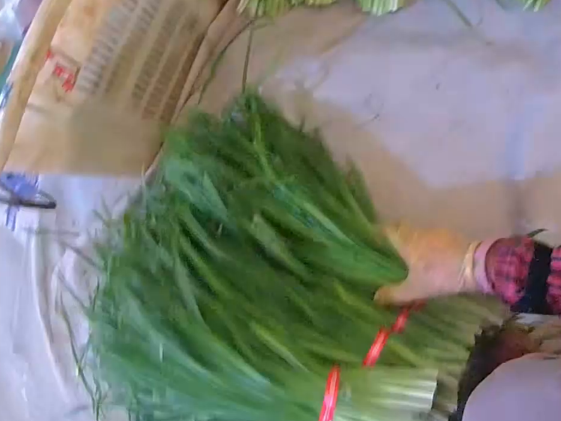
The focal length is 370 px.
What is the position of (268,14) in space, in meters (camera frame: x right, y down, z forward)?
(-0.030, -0.314, 0.544)

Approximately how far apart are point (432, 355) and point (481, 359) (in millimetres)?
204

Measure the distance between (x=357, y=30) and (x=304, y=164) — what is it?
235 mm

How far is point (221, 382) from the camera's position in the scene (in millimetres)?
334

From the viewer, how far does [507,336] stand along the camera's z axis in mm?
457

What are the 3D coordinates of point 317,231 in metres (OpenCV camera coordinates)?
(0.042, 0.024, 0.425)

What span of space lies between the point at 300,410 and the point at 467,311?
0.740ft

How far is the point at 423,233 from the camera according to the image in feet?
1.277

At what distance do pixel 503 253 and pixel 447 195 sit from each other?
7.52 inches

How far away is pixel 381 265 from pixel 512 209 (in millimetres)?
227

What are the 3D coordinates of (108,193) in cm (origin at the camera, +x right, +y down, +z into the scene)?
(-23.5, -1.5, 46.4)

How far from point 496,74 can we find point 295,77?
0.316m

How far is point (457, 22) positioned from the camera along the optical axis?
18.70 inches

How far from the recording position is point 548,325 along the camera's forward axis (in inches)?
16.89

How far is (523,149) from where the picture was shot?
1.483 ft

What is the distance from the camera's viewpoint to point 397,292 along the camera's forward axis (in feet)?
1.270

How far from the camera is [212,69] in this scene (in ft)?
1.939

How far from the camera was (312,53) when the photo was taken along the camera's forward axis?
1.767 feet
